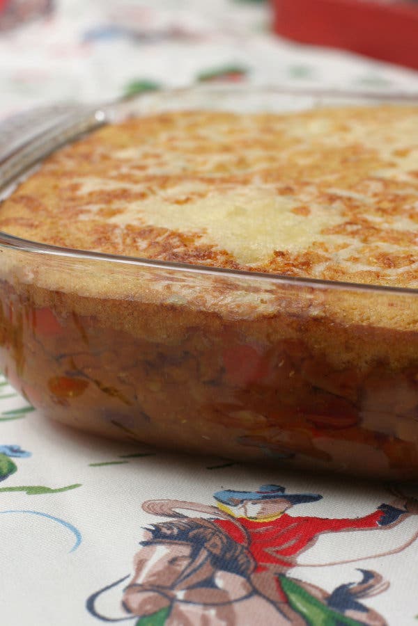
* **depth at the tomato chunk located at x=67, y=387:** 41 centimetres
